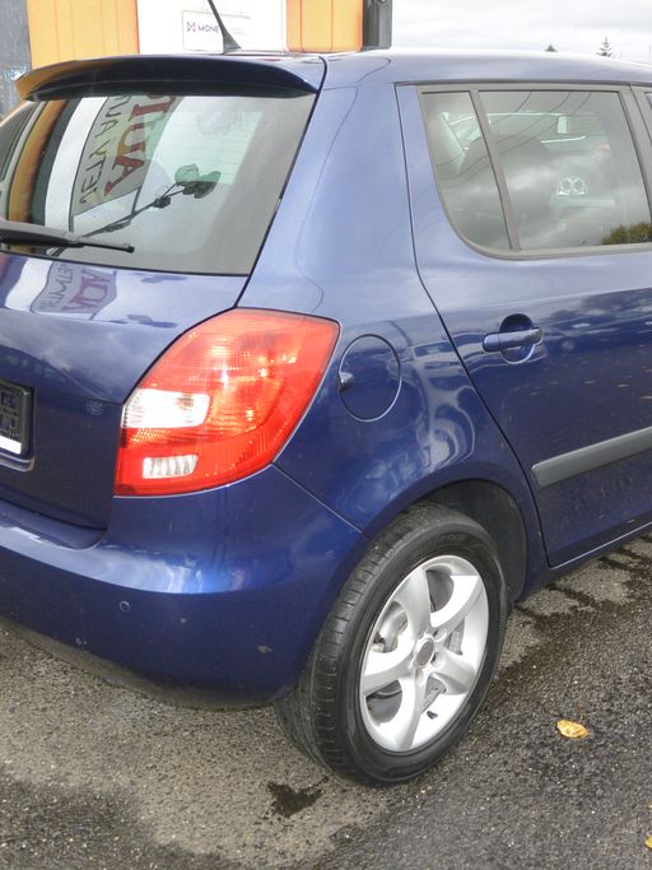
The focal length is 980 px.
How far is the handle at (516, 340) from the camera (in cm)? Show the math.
Endpoints: (482, 344), (542, 336)
True size ≈ 12.1 cm
Apparent size = √((542 − 482)² + (344 − 336)²) = 61 px
Distance = focal length × true size ÷ apparent size = 980 × 12.1 ÷ 61 = 194.4 cm
